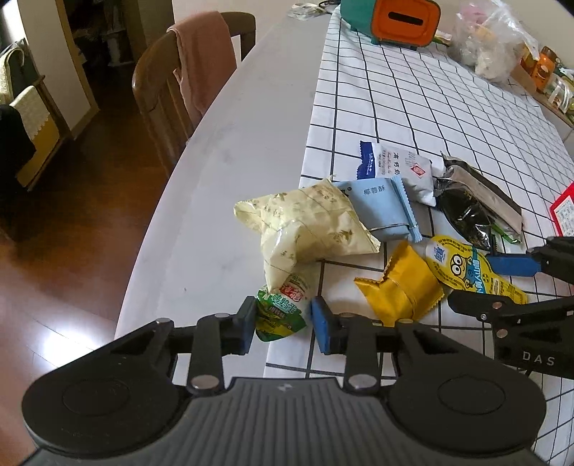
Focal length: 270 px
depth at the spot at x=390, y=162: 225 millimeters
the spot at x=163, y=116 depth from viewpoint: 393 millimeters
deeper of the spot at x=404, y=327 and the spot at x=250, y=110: The spot at x=250, y=110
